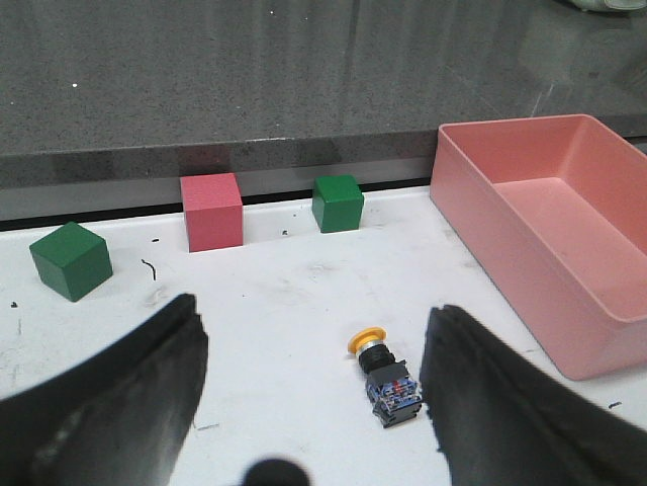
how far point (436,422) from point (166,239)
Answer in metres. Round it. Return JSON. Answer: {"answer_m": 0.50}
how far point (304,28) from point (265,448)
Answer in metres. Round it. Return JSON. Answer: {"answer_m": 0.68}
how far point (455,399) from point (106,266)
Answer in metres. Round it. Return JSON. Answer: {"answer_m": 0.47}
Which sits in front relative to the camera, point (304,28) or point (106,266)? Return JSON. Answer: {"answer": "point (106,266)"}
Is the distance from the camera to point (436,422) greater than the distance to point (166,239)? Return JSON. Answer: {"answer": false}
